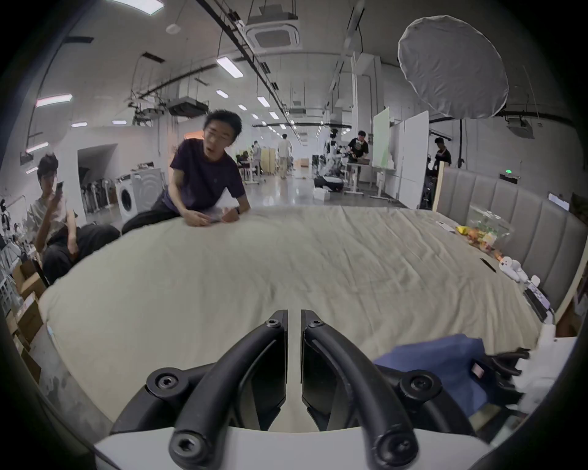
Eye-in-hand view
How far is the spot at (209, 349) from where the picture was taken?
224 mm

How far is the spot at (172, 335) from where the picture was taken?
233 mm

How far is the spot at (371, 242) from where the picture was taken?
588 mm

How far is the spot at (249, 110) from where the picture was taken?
5848 mm

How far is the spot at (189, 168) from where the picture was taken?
738 mm

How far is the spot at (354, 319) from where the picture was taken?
294 mm

